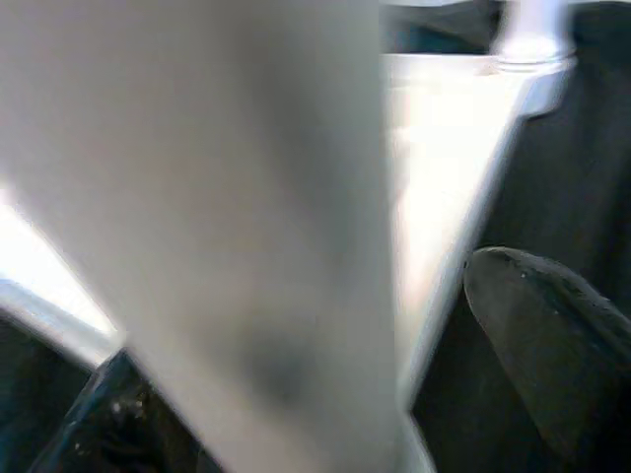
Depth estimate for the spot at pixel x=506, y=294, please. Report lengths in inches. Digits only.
3.3

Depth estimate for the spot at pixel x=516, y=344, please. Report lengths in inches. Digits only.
3.1

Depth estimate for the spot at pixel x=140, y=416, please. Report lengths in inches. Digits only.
2.6

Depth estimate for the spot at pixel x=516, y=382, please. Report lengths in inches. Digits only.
3.1

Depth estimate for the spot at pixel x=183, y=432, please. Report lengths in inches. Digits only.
2.9

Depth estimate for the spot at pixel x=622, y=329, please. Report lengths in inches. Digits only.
2.5

